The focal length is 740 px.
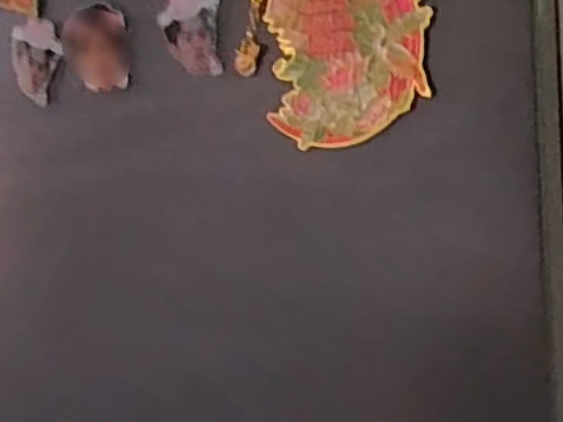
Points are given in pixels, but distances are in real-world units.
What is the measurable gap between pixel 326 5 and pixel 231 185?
9.91 inches

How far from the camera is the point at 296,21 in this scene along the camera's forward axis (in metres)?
0.299

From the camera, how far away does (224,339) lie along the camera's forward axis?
581 millimetres

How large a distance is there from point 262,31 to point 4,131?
168 millimetres

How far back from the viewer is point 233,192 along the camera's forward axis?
1.750 ft

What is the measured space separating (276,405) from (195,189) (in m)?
0.209

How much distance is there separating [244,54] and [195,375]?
1.079ft

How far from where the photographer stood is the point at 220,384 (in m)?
0.586

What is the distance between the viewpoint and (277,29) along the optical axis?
302 mm

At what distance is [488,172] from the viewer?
0.589 m

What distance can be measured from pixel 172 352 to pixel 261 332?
7.7 cm

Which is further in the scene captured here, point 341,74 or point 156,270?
point 156,270

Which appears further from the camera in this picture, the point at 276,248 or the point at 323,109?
the point at 276,248

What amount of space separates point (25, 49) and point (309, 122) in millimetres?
154

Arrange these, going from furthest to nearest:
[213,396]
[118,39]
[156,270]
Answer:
[213,396]
[156,270]
[118,39]

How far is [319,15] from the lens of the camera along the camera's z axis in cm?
29.4

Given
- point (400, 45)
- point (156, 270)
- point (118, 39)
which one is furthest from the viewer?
point (156, 270)

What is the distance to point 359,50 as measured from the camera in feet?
0.938

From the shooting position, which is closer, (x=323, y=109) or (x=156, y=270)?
(x=323, y=109)

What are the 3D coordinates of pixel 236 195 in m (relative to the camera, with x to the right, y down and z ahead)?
(-0.032, -0.011, 0.535)

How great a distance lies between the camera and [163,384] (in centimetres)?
56.4

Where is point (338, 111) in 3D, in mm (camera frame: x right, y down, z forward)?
(23, -39, 296)

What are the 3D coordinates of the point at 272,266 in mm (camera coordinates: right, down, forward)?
(-7, 43, 575)
